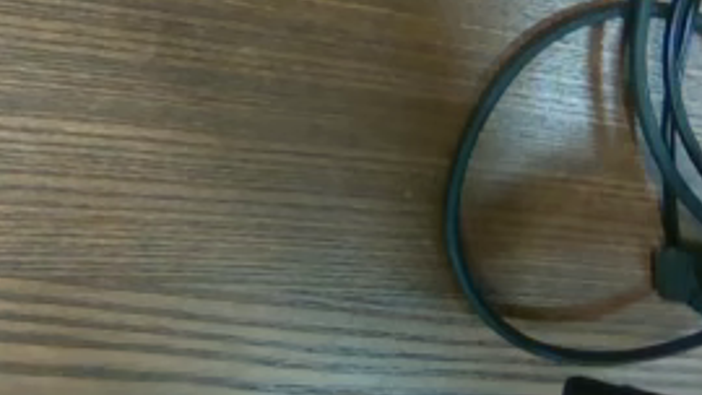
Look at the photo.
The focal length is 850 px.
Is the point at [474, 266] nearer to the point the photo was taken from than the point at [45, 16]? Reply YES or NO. NO
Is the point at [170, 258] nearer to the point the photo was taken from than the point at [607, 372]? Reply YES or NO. YES
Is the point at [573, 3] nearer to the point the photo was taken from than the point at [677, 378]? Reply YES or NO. YES
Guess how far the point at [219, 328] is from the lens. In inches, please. Around 8.2 inches
